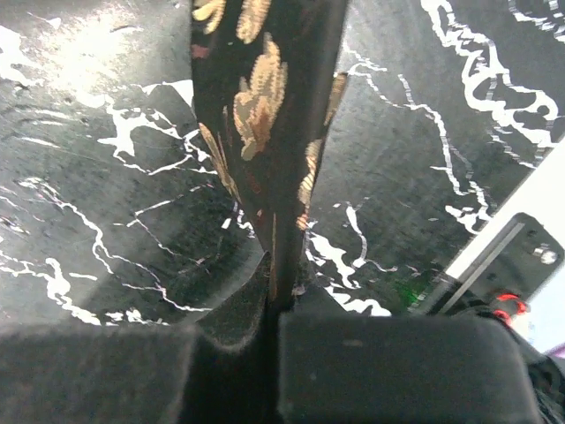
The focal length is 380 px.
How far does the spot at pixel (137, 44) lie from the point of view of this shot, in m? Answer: ~0.158 metres
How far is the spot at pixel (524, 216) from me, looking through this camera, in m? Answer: ~0.252 metres
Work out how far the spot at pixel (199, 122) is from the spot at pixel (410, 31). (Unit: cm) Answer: ~11.1 centimetres
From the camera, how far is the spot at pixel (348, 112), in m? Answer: ~0.192 metres
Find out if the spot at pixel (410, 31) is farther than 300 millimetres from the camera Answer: no
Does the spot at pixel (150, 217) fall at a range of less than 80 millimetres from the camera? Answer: no
